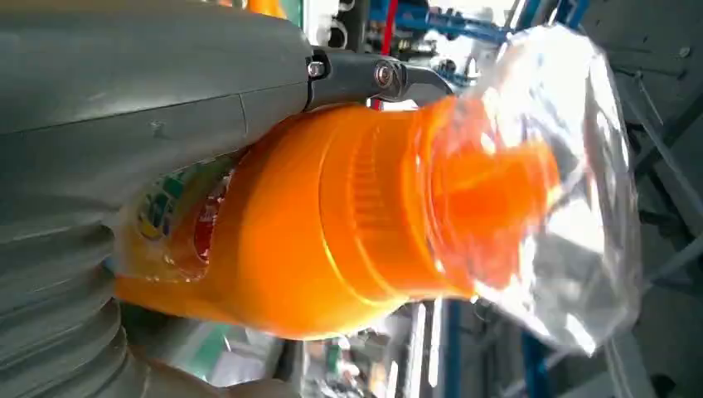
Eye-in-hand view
<question>Depth to the spot at (647, 224), please. Give it in feet.</question>
<answer>8.6 ft</answer>
